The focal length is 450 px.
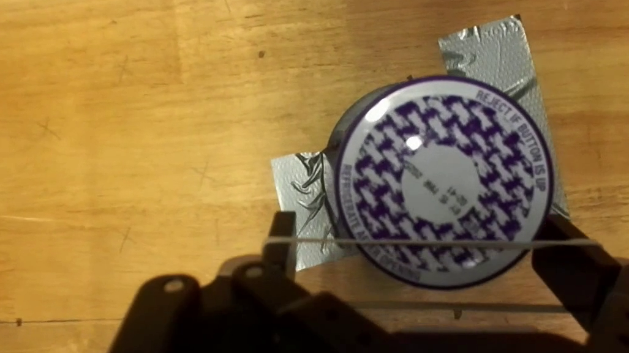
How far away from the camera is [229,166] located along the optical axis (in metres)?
0.289

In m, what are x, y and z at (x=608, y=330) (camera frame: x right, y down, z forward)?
(0.057, 0.030, 0.085)

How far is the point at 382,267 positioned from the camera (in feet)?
0.457

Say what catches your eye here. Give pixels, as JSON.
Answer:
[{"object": "thin pale rubber band", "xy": [429, 243]}]

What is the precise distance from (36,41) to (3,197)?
0.347 ft

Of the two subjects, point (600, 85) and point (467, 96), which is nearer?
point (467, 96)

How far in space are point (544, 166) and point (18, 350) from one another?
1.169 feet

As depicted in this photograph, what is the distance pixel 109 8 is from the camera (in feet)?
0.948

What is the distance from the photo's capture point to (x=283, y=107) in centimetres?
27.9

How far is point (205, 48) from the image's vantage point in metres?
0.282

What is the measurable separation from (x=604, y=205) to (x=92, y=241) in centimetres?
32.2

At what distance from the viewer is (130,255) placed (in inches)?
11.98

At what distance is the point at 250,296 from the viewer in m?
0.108

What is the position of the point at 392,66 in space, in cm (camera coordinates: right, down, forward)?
(4.7, -6.6, 26.7)

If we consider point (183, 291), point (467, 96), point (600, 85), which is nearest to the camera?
point (183, 291)

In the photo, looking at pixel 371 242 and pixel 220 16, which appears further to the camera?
pixel 220 16

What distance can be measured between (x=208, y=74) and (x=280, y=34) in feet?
0.170

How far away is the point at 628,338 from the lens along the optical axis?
0.272ft
